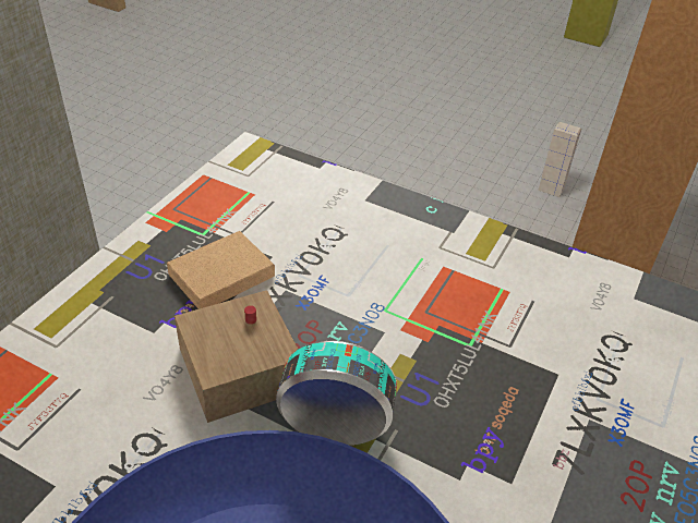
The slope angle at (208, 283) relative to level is 0°.
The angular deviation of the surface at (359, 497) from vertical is 64°.
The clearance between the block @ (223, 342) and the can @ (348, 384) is 0.7 cm.
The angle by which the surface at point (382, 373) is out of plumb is 42°.
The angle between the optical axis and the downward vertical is 47°.
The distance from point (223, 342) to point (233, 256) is 12.8 cm.
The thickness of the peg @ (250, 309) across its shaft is 0.9 cm.
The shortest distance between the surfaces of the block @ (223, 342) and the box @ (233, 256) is 3.3 cm.
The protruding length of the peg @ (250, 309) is 1.2 cm.
